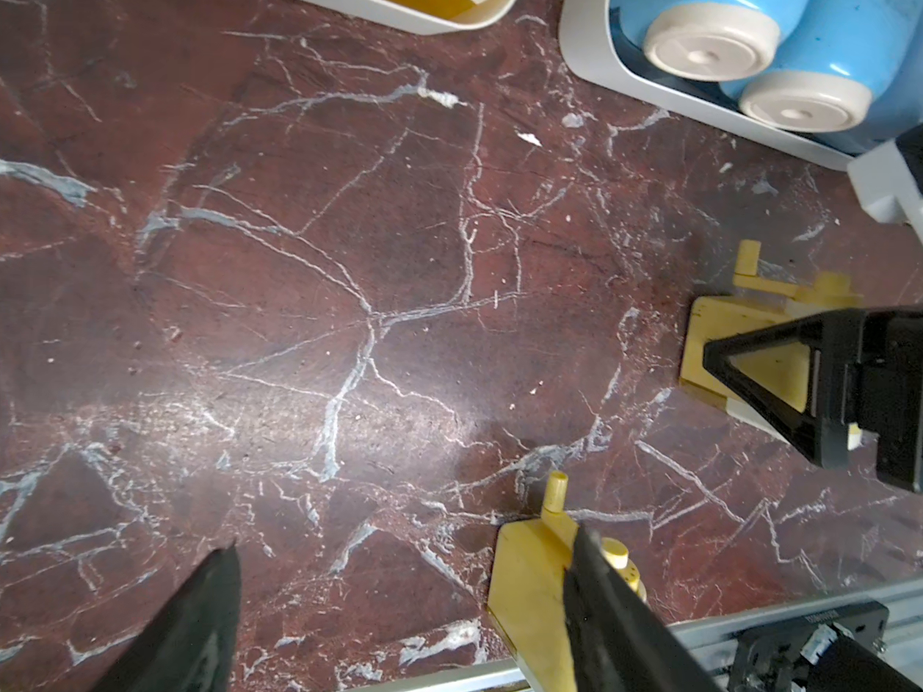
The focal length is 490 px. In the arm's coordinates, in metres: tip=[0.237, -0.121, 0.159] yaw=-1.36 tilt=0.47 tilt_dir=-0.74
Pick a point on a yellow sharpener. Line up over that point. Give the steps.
Yellow sharpener: pixel (536, 543)
Going straight down, the gripper lands at: (279, 342)
Error right in the image ~ 0.129 m
Error up in the image ~ -0.115 m
Image right, in the arm's axes = (cos(yaw), sin(yaw)) = (cos(-1.36), sin(-1.36)) = (0.209, -0.978)
Image up, in the arm's axes = (-sin(yaw), cos(yaw)) = (0.978, 0.209)
Move = error right * image right + error up * image up = 0.129 * (0.209, -0.978) + (-0.115) * (0.978, 0.209) = (-0.086, -0.150) m
Goal = tip + move = (0.237, -0.121) + (-0.086, -0.150) = (0.151, -0.271) m
Distance to move = sqrt((-0.086)**2 + (-0.150)**2) = 0.173 m
Lined up before moving (within 0.02 m)? 0.173 >= 0.02, so no
